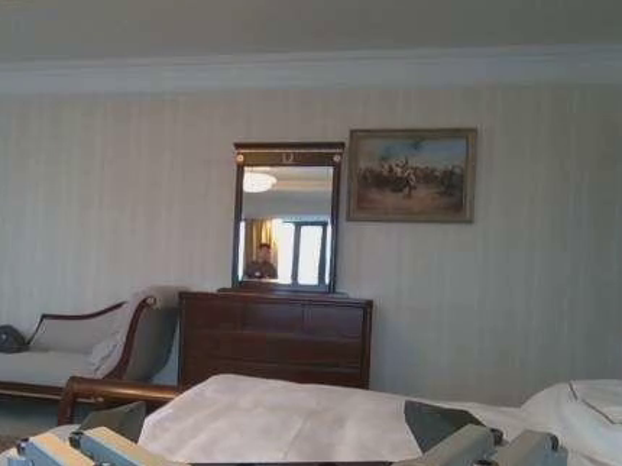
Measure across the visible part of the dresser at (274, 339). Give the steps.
True size ≈ 110.3 cm
Edges: (180, 339), (369, 339)
Size in pixels = 369 - 180 = 189 px
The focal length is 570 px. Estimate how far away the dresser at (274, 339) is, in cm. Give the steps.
Depth = focal length * true size / size in pixels = 570 * 110.3 / 189 = 332.7 cm
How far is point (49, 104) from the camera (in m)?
4.032
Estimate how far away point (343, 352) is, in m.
3.210
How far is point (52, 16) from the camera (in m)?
3.253
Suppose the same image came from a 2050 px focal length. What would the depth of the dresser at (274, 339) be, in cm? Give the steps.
Depth = focal length * true size / size in pixels = 2050 * 110.3 / 189 = 1196.4 cm
